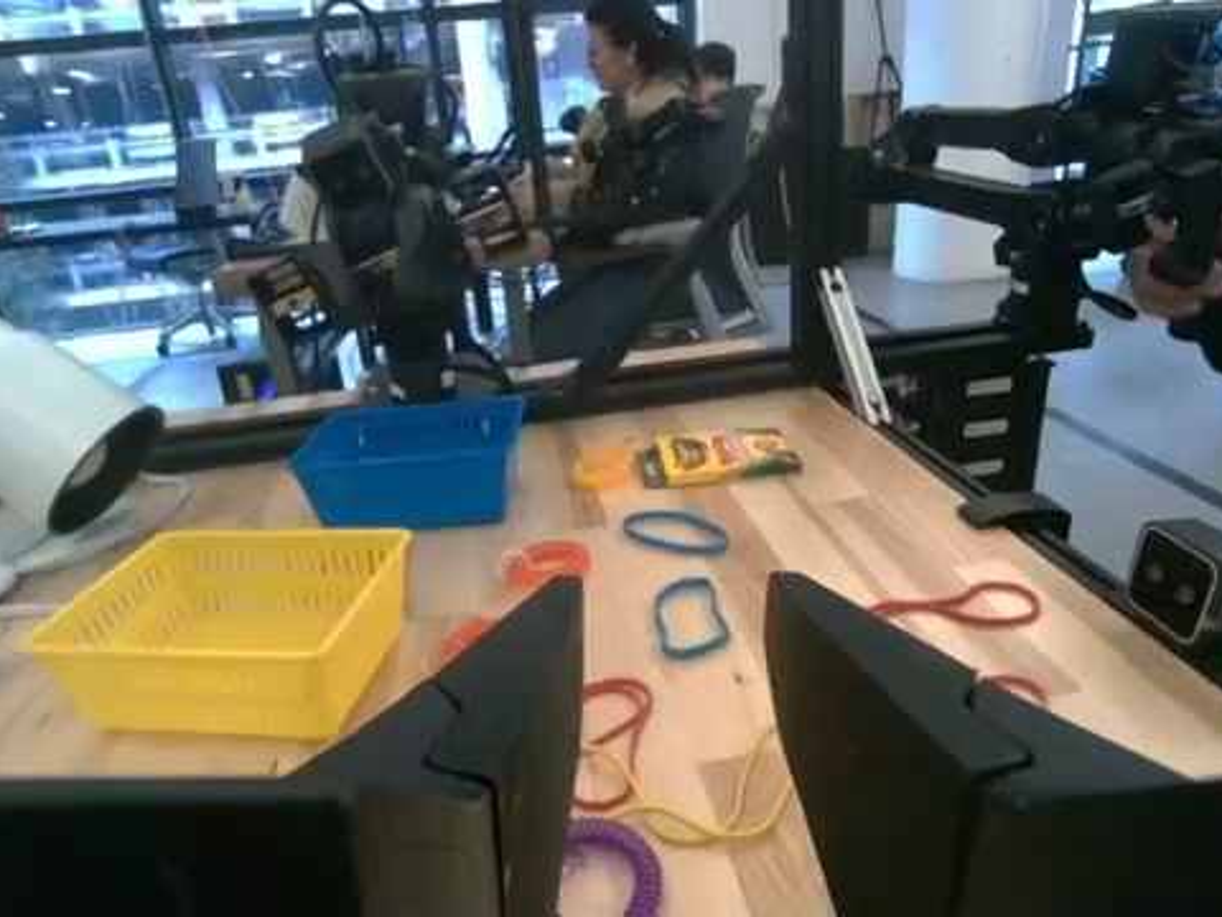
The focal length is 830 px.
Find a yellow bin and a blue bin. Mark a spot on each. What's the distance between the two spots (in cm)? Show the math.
Yellow bin: pixel (159, 663), depth ≈ 35.7 cm
Blue bin: pixel (395, 467), depth ≈ 54.6 cm
Offset in the image plane ≈ 10.2 cm
Depth offset = 54.6 - 35.7 = 18.9 cm
Total distance = sqrt(offset in the image plane^2 + depth offset^2) = sqrt(10.2^2 + 18.9^2) = 21.5 cm
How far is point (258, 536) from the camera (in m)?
0.45
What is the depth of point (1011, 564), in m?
0.46
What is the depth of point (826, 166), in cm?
69.4
